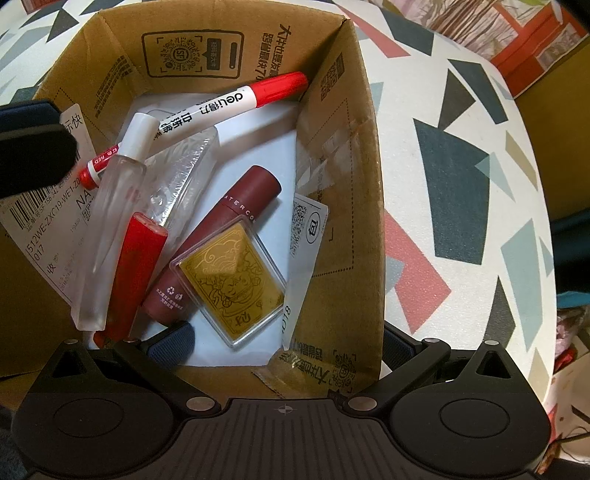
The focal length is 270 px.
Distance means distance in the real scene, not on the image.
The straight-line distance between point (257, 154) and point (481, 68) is 45.3 cm.
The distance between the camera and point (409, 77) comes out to 24.3 cm.
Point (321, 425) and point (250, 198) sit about 12.0 cm from each other.
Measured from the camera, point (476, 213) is 21.4 cm away.
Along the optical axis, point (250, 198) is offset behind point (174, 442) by 10.4 cm.
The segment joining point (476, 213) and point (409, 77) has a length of 17.5 cm.
